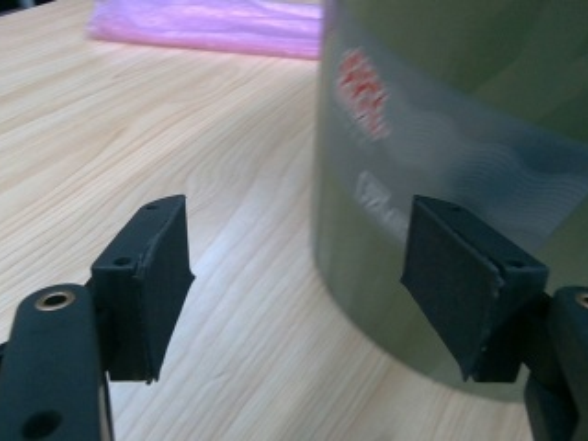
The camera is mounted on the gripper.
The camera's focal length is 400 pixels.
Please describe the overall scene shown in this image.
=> The view shows two black gripper jaws held open above a pale wood-grain surface. On the right stands a large olive-green cylindrical object with a lighter band and blurred red markings. A pink, translucent plastic-looking item lies on the surface in the background.
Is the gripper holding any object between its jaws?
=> No, the gripper's jaws are open and nothing is held between them.
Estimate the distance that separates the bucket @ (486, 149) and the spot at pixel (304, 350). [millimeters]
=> 110
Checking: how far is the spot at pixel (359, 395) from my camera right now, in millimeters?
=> 163
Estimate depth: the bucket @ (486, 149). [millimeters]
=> 104
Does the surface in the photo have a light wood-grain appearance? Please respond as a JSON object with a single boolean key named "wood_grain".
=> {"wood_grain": true}
